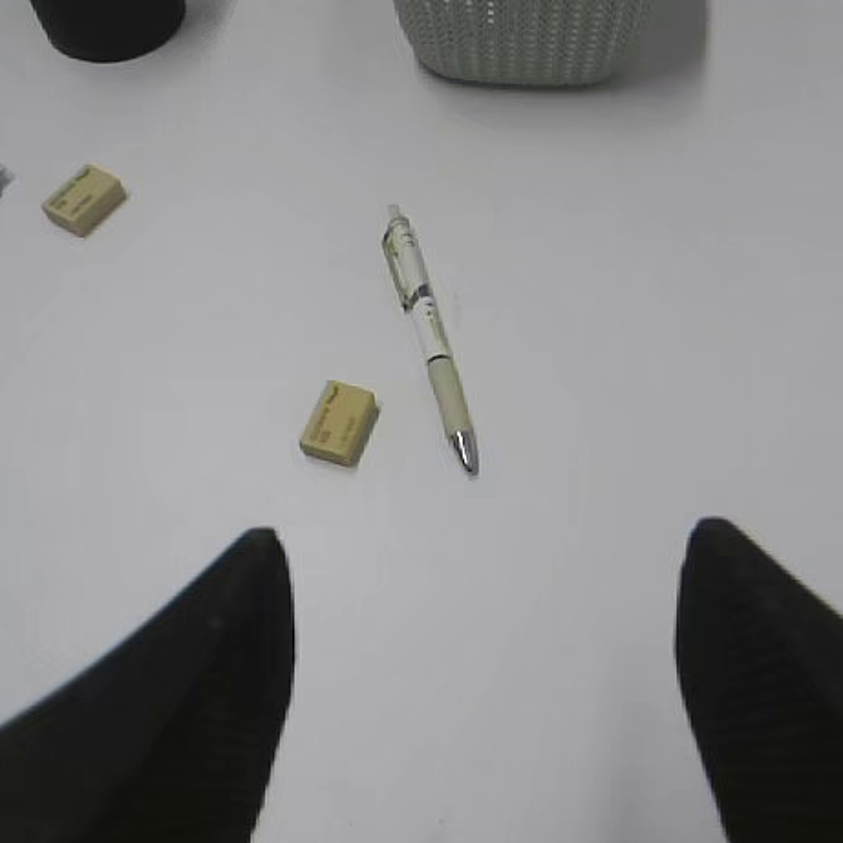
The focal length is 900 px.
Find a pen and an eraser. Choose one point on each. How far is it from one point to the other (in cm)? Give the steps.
Pen: pixel (403, 251), depth ≈ 41.8 cm
Eraser: pixel (94, 192), depth ≈ 43.1 cm
Difference across the image ≈ 15.1 cm
Depth difference = 43.1 - 41.8 = 1.3 cm
Total distance = √(difference across the image² + depth difference²) = √(15.1² + 1.3²) = 15.2 cm
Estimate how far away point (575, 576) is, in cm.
34.8
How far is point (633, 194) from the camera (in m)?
0.45
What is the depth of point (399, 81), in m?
0.49
